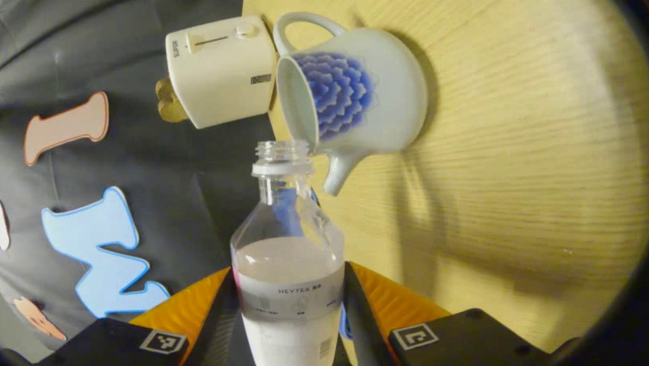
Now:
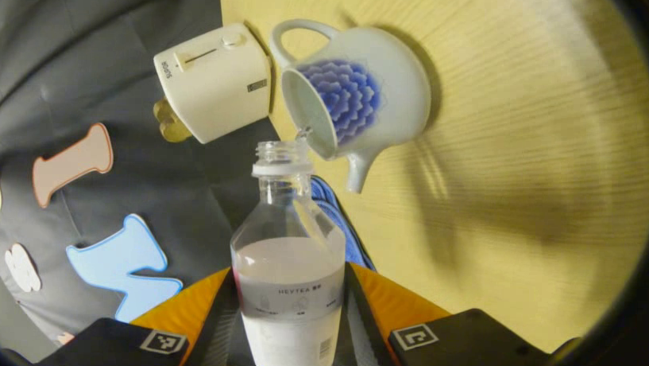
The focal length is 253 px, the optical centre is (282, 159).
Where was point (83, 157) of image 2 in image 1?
[79, 123]
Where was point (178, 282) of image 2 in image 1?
[145, 263]
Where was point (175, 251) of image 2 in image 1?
[149, 230]
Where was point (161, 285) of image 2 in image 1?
[128, 263]
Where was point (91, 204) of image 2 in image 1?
[76, 171]
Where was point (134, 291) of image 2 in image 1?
[99, 265]
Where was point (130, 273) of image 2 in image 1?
[100, 246]
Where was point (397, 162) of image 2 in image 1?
[382, 175]
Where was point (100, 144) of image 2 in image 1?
[98, 112]
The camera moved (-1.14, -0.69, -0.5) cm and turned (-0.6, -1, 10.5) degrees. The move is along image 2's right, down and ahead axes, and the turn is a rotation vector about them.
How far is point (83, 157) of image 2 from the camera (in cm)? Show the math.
Same point in image 1: (79, 123)
Lens distortion: too large to triangulate
Depth ≈ 52.1 cm
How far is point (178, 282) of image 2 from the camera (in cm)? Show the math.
Same point in image 1: (145, 263)
Lens distortion: too large to triangulate
Depth ≈ 50.3 cm
